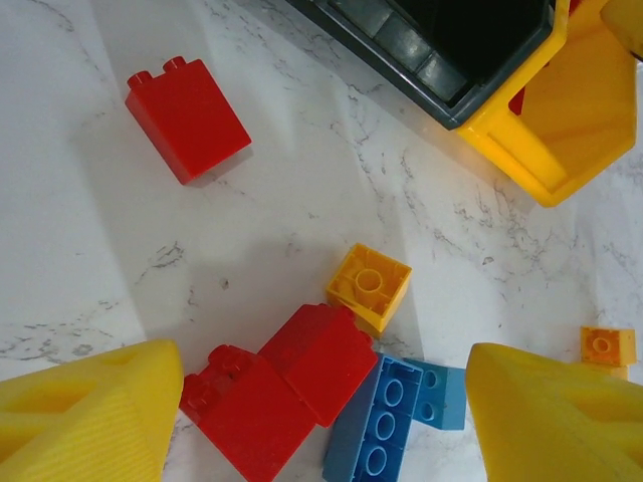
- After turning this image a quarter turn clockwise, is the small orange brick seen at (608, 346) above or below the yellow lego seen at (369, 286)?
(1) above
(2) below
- 2
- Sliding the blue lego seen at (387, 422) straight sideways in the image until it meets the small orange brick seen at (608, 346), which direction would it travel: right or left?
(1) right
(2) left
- 1
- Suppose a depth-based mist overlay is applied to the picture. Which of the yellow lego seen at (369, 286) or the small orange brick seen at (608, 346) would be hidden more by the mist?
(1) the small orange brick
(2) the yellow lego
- 1
